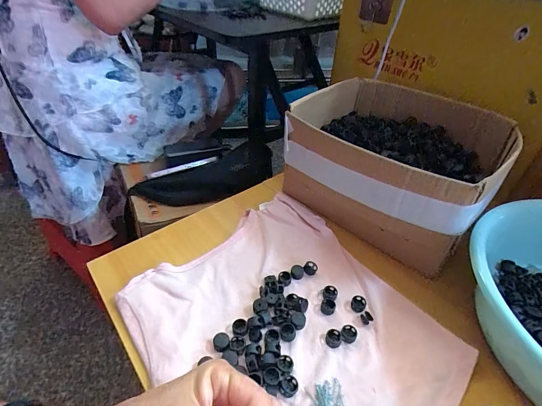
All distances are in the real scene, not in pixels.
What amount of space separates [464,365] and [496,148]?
0.321m

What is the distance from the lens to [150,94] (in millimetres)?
683

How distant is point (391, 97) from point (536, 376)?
438 millimetres

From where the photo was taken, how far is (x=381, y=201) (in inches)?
14.95

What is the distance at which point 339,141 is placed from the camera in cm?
38.1

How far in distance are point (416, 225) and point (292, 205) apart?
192mm

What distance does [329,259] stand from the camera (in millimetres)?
411

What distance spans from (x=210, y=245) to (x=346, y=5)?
1.744 ft

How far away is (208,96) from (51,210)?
499 mm

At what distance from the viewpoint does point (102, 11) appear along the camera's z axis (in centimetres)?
61.5

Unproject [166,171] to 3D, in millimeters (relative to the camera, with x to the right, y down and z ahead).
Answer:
(-210, -64, 620)

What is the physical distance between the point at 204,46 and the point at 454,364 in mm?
1162

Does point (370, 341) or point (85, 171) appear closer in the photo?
point (370, 341)

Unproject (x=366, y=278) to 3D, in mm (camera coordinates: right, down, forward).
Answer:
(121, 96, 390)

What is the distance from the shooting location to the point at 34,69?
57.0 centimetres

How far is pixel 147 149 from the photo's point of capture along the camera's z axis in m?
0.719

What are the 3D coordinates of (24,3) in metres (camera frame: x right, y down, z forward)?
(-0.432, -0.351, 0.541)

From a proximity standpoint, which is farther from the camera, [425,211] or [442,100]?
[442,100]

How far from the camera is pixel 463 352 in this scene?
1.051 feet

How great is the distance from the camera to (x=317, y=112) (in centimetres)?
50.8

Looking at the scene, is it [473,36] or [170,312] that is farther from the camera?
[473,36]

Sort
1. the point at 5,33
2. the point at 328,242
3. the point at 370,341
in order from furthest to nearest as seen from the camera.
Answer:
the point at 5,33 → the point at 328,242 → the point at 370,341

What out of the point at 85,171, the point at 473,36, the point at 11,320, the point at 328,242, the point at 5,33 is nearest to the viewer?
the point at 328,242
